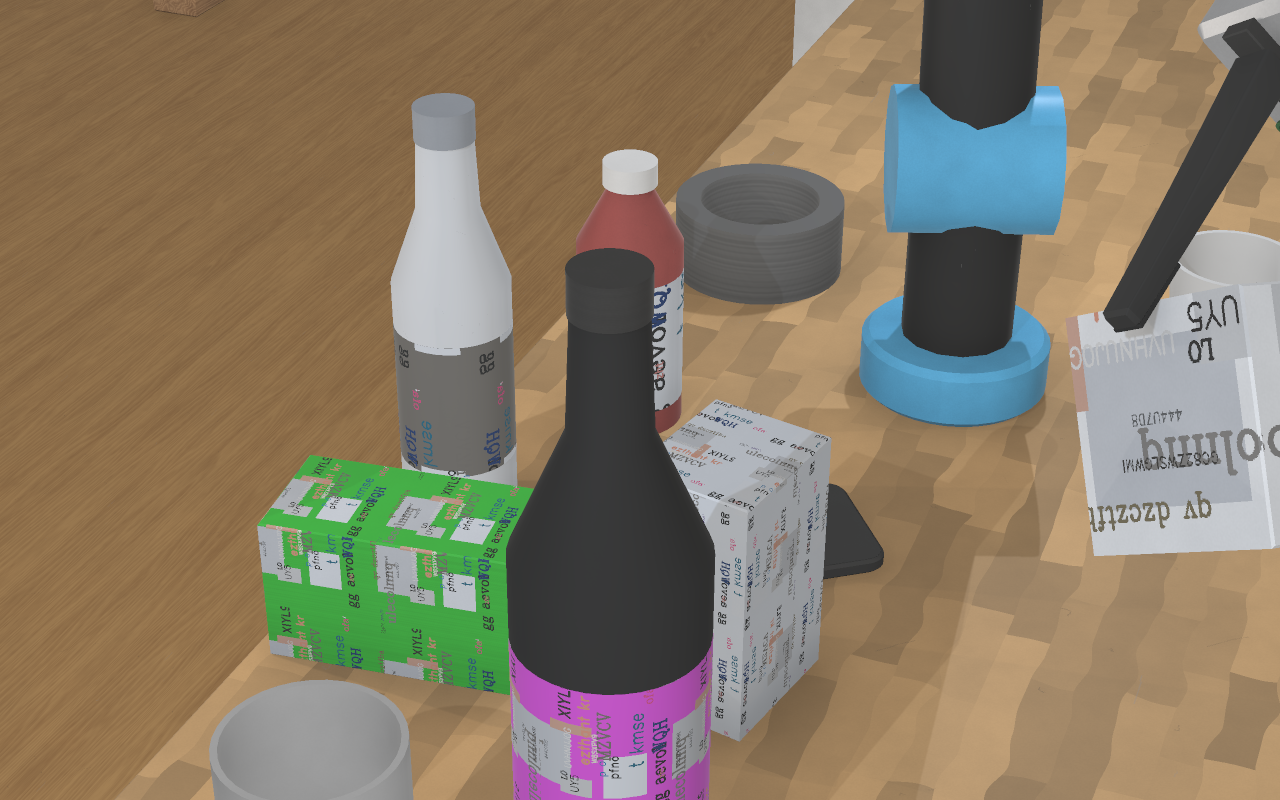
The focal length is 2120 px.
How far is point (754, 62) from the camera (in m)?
3.758
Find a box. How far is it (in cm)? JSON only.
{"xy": [391, 571], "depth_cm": 97.4}
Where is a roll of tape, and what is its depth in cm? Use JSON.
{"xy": [755, 249], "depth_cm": 131.0}
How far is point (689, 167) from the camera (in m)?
3.372
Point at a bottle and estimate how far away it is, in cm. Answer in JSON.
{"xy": [610, 574], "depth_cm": 73.6}
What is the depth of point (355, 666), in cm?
100.9
